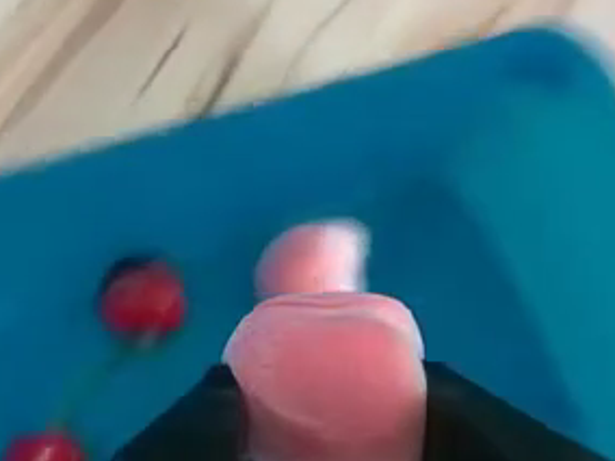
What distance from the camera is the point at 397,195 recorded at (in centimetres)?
22.7

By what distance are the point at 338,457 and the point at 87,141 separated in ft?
0.51

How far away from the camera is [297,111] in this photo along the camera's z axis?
15.5 centimetres

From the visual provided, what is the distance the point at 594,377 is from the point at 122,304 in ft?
0.46

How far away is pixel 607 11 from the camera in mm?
287

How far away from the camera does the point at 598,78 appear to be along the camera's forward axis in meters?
0.19

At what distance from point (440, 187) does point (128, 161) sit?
0.394 feet

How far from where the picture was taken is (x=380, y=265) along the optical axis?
8.68 inches

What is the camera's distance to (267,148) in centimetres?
16.2

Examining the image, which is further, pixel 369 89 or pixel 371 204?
pixel 371 204

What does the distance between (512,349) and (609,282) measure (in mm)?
35

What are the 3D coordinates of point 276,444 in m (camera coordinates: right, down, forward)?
(-0.004, 0.029, 0.095)

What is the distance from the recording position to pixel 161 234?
0.18 m

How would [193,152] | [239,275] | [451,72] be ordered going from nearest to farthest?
[193,152] → [451,72] → [239,275]

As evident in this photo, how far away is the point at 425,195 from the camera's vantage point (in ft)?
0.76

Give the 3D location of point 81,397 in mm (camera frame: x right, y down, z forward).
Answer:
(-62, 46, 186)

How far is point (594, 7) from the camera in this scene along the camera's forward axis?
28.6 centimetres

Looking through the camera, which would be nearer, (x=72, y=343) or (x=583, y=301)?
(x=72, y=343)

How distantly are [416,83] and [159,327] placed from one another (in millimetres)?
92

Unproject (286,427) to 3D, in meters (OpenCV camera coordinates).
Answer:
(-0.003, 0.027, 0.094)

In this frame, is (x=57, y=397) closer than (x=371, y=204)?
Yes

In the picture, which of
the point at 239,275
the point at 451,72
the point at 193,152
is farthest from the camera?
the point at 239,275

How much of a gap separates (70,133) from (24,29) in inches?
1.59
